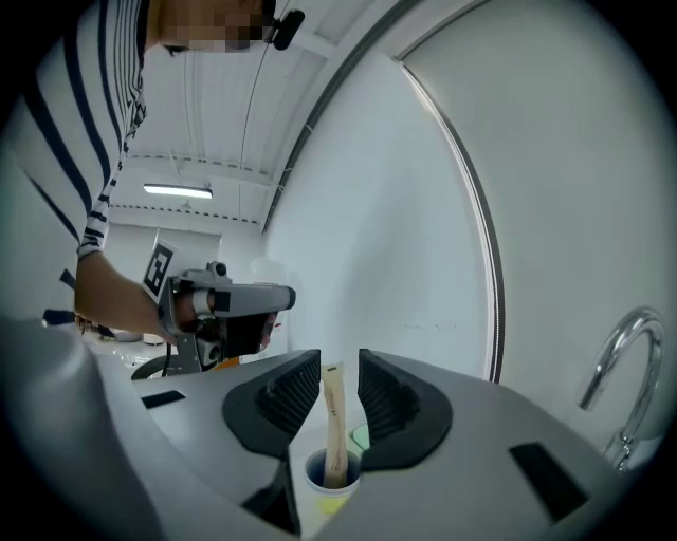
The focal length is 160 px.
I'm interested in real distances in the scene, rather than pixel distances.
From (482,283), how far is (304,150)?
1.856 m

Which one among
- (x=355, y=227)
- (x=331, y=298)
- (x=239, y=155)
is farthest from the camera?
(x=239, y=155)

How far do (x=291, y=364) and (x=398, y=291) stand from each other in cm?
31.6

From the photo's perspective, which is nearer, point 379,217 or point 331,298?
point 379,217

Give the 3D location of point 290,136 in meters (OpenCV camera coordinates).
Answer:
(-0.513, -1.360, 1.319)

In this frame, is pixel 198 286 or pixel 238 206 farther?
pixel 238 206

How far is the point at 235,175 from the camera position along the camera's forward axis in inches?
71.32

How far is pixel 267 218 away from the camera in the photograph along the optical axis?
3018mm

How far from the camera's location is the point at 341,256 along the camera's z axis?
22.77 inches

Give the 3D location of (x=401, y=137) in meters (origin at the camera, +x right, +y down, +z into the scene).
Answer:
(0.175, -0.379, 0.366)

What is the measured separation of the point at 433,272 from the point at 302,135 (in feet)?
6.223

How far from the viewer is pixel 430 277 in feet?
0.948

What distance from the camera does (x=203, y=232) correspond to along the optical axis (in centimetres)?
297.3

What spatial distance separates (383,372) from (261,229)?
3.983 meters

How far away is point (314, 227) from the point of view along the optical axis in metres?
0.836

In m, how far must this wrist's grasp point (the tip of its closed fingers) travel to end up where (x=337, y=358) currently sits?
0.479

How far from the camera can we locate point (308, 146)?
4.253 ft

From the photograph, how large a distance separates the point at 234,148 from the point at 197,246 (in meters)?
2.566

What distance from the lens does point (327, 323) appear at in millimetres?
599

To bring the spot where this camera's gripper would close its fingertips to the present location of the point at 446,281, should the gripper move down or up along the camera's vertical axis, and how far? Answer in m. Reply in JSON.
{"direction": "up", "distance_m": 0.031}

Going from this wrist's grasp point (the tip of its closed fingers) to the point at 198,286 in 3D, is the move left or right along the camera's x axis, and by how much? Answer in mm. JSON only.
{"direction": "left", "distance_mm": 137}

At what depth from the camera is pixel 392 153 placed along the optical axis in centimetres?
39.6

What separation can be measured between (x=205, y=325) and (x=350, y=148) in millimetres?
786

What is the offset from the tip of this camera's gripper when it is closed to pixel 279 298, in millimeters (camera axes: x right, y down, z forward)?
(-54, -24, 46)

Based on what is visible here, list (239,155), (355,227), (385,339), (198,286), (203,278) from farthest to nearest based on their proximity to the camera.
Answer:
(239,155), (355,227), (385,339), (203,278), (198,286)

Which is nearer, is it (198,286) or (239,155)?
(198,286)

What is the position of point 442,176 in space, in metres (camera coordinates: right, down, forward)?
(0.211, -0.192, 0.271)
